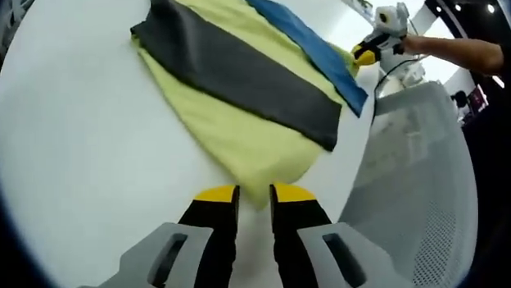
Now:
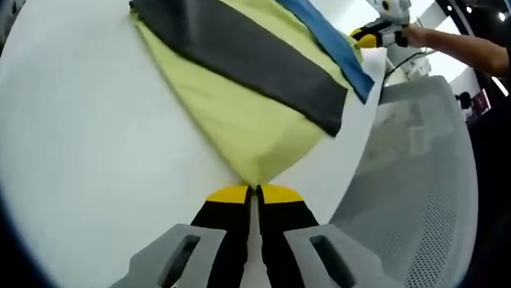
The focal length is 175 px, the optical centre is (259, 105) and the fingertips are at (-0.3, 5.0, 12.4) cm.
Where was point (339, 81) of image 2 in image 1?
[333, 97]
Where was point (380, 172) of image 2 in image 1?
[379, 181]
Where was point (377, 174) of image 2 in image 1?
[377, 183]
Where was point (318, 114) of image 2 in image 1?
[315, 131]
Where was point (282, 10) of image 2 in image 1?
[276, 31]
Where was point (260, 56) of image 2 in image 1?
[257, 79]
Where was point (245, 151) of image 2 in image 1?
[248, 170]
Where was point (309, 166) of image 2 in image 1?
[309, 181]
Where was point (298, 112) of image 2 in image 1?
[296, 131]
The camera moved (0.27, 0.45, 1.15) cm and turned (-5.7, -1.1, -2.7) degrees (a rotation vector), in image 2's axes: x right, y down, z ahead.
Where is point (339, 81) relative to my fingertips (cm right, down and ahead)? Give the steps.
Same point in image 1: (333, 97)
Lens distortion: small
Corrected for the turn = (333, 97) rotated by (5.7, 1.1, 2.7) degrees = (338, 83)
Parallax in y = 83 - 81 = 2 px, too small to triangulate
Depth ≈ 24.3 cm
Right of the camera ≈ 12.2 cm
Down from the camera ≈ -3.7 cm
Offset = (right, down, depth) - fingertips = (12.2, -3.7, 24.3) - (-0.3, 5.0, 12.4) = (12.5, -8.7, 11.9) cm
Between the fingers? no
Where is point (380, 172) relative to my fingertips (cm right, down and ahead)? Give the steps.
Same point in image 1: (379, 181)
Lens distortion: too large to triangulate
Depth ≈ 16.5 cm
Right of the camera ≈ 15.0 cm
Down from the camera ≈ 8.3 cm
Offset = (right, down, depth) - fingertips = (15.0, 8.3, 16.5) - (-0.3, 5.0, 12.4) = (15.3, 3.3, 4.1) cm
Between the fingers? no
